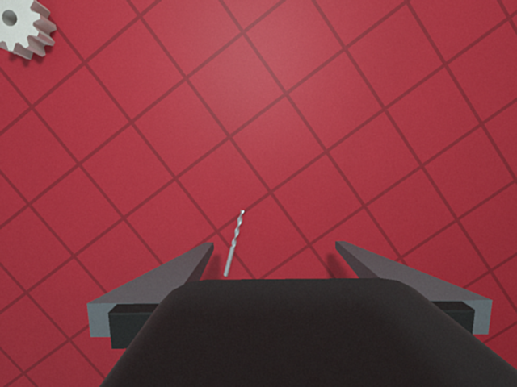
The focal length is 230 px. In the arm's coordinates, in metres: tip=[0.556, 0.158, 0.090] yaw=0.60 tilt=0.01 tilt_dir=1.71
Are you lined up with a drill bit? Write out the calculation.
Drill bit: at (233, 246)
Going straight down, the gripper lands at: (272, 232)
Error right in the image ~ -0.032 m
Error up in the image ~ -0.010 m
Image right, in the arm's axes = (cos(yaw), sin(yaw)) = (cos(0.60), sin(0.60)) = (0.825, 0.565)
Image up, in the arm's axes = (-sin(yaw), cos(yaw)) = (-0.565, 0.825)
Move = error right * image right + error up * image up = -0.032 * (0.825, 0.565) + (-0.010) * (-0.565, 0.825) = (-0.021, -0.026) m
Goal = tip + move = (0.556, 0.158) + (-0.021, -0.026) = (0.535, 0.132) m
Length of the move = sqrt((-0.021)**2 + (-0.026)**2) = 0.033 m
Lined up (within 0.02 m)? 0.033 >= 0.02, so no
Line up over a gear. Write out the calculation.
Gear: at (26, 28)
Going straight down, the gripper lands at: (272, 232)
Error right in the image ~ -0.171 m
Error up in the image ~ 0.155 m
Image right, in the arm's axes = (cos(yaw), sin(yaw)) = (cos(0.60), sin(0.60)) = (0.825, 0.565)
Image up, in the arm's axes = (-sin(yaw), cos(yaw)) = (-0.565, 0.825)
Move = error right * image right + error up * image up = -0.171 * (0.825, 0.565) + 0.155 * (-0.565, 0.825) = (-0.229, 0.031) m
Goal = tip + move = (0.556, 0.158) + (-0.229, 0.031) = (0.327, 0.189) m
Length of the move = sqrt((-0.229)**2 + 0.031**2) = 0.231 m
Lined up before the move (within 0.02 m)? 0.231 >= 0.02, so no
